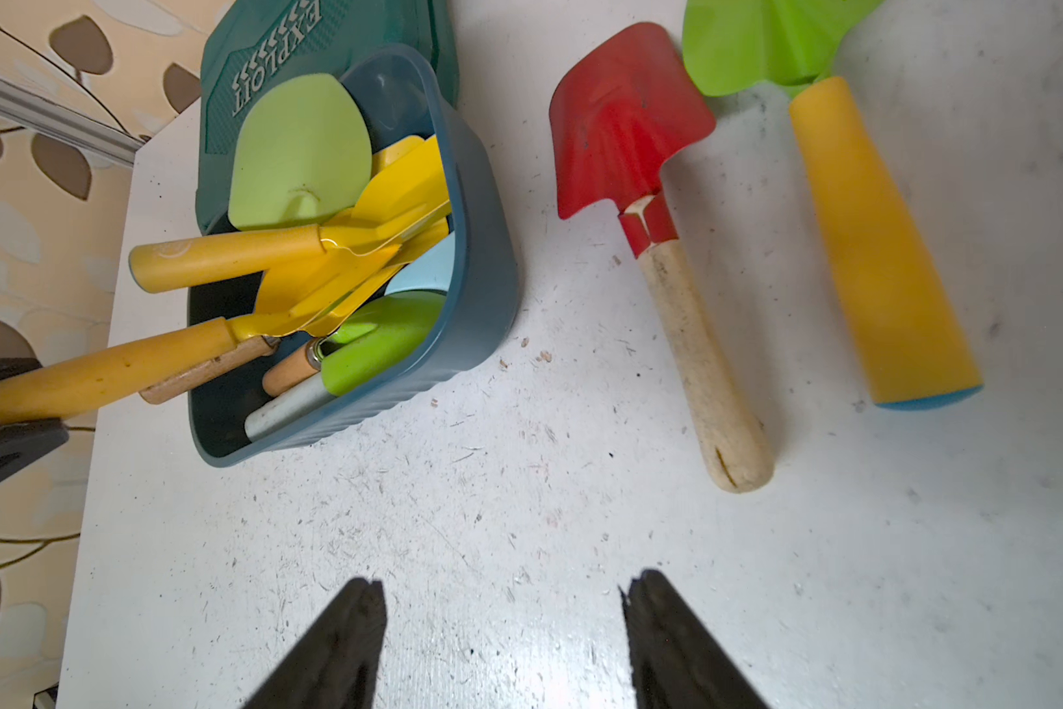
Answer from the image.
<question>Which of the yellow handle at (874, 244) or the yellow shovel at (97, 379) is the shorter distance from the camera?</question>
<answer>the yellow handle</answer>
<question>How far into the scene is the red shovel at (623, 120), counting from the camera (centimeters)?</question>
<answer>roughly 18 centimeters</answer>
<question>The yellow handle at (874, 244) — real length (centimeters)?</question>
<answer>roughly 10 centimeters</answer>
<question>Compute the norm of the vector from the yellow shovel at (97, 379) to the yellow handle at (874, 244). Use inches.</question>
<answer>roughly 12 inches</answer>
